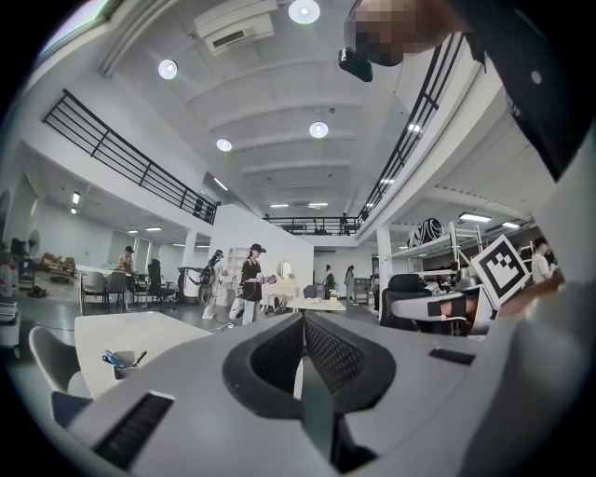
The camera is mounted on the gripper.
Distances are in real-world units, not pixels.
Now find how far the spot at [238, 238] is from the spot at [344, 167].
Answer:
about 5358 mm
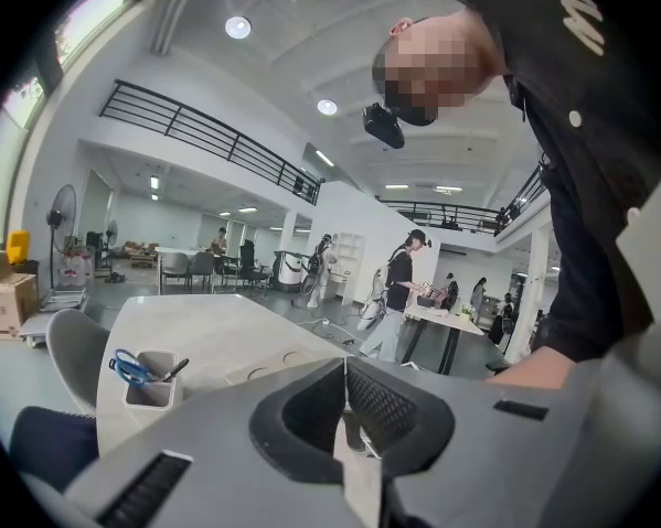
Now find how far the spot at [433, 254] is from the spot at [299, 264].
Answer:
about 3306 mm
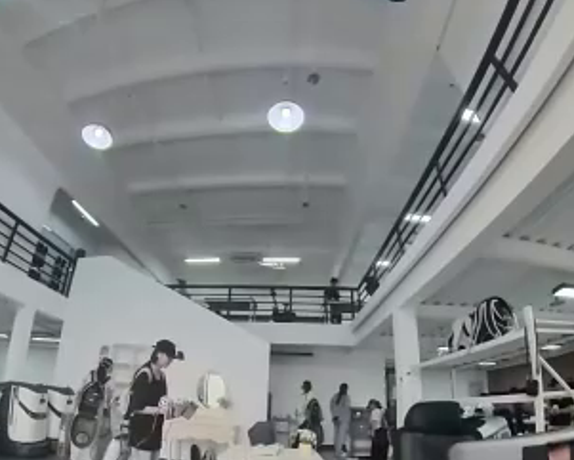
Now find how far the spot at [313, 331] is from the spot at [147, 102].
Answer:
about 5400 mm
